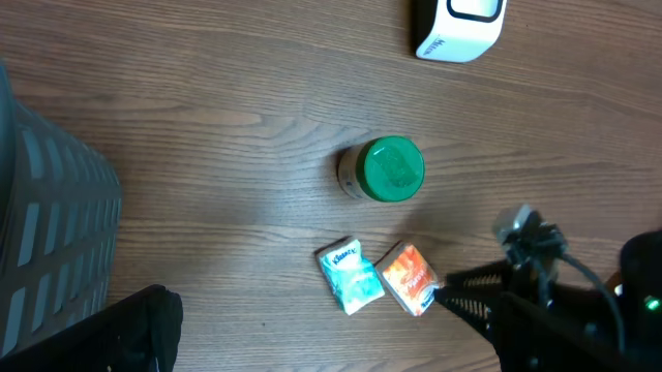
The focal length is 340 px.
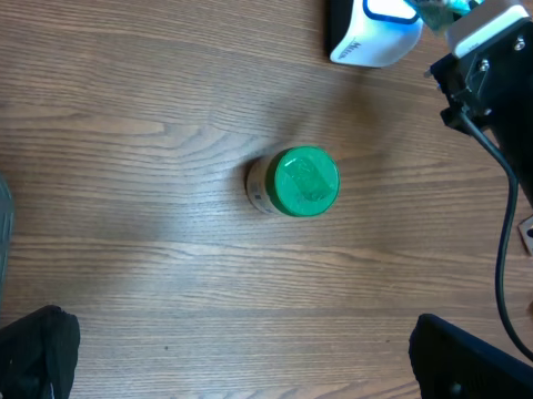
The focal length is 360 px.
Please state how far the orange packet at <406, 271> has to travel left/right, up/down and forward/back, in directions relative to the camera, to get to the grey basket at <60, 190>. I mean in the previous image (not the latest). left 8.9 inches, up 3.9 inches and back 8.7 inches
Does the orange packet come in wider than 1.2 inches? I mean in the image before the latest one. yes
